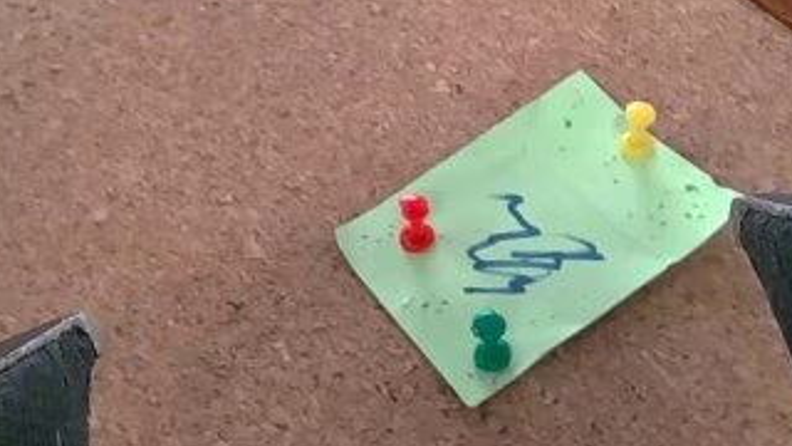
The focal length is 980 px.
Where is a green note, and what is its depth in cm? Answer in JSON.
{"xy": [553, 229], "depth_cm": 22.5}
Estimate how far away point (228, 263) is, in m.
0.220
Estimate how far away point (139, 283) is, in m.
0.218
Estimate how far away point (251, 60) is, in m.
0.250
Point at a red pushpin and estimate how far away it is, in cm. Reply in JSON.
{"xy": [417, 236], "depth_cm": 22.2}
